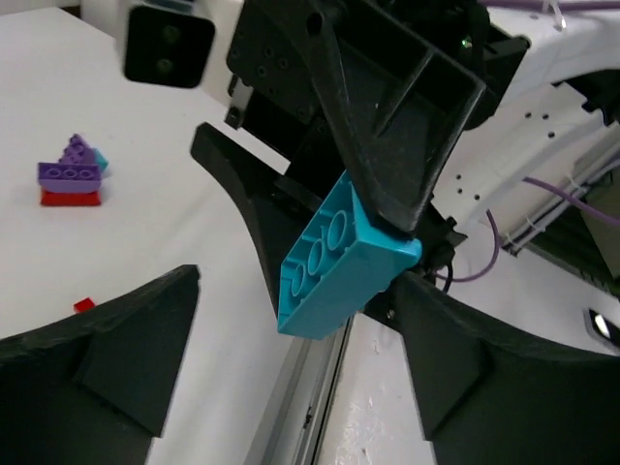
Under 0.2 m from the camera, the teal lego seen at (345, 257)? yes
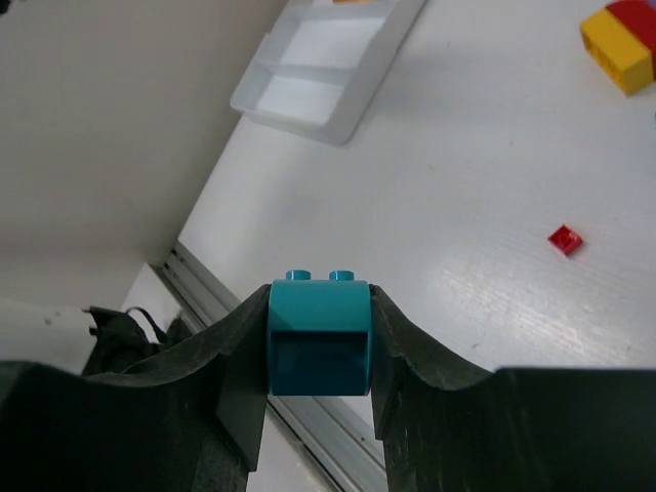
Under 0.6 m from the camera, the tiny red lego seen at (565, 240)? yes
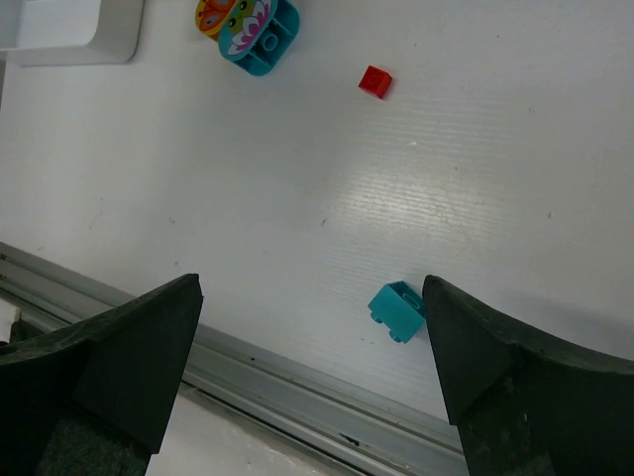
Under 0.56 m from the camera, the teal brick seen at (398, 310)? yes
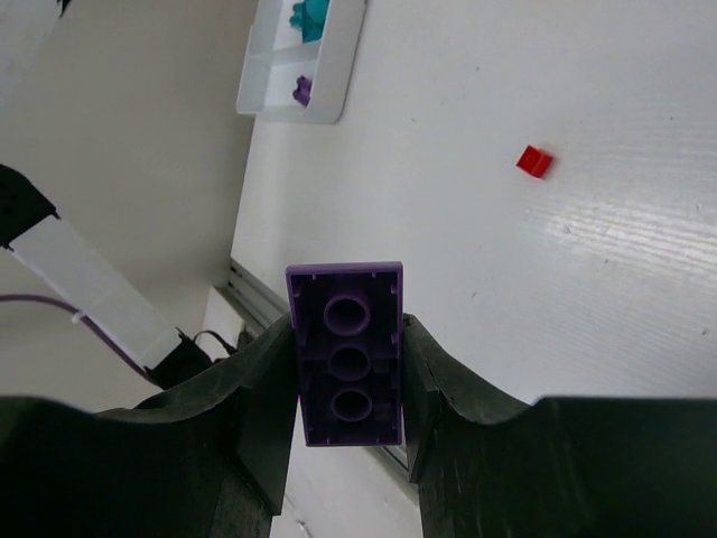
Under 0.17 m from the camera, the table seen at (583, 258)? no
